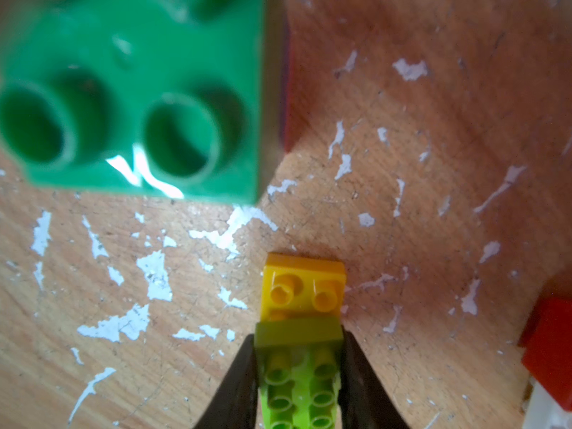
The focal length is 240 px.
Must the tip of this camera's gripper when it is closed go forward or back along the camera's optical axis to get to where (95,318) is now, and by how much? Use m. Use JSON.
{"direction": "forward", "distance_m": 0.019}

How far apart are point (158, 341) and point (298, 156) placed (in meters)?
0.10

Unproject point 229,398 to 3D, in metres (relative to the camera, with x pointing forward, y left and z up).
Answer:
(0.066, 0.015, -0.046)

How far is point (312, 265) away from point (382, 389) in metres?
0.04

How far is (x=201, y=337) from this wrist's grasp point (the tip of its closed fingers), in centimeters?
4.8

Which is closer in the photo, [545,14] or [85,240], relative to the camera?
[545,14]

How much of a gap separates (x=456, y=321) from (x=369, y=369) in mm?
57

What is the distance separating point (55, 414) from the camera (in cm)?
13.8

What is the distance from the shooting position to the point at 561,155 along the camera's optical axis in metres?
0.08

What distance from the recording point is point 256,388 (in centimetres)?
8.7

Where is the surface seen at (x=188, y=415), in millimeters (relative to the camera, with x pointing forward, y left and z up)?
(131, 50, -98)

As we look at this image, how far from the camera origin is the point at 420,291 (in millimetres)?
98

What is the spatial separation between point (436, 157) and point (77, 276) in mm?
150

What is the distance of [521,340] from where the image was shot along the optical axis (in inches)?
3.99

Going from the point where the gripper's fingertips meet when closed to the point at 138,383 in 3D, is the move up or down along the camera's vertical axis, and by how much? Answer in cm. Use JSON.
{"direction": "down", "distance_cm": 3.0}

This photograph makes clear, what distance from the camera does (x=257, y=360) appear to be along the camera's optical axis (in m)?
0.09

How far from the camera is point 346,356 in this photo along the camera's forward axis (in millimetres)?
80

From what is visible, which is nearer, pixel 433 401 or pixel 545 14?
pixel 545 14

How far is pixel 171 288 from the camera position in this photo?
0.349ft

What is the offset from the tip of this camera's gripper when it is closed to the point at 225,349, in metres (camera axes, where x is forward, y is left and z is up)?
(0.019, 0.034, -0.010)

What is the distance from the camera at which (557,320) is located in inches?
3.33

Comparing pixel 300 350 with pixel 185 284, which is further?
pixel 185 284

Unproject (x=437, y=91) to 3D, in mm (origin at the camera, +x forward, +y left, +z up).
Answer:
(75, -50, 37)

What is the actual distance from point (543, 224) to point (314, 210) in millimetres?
87
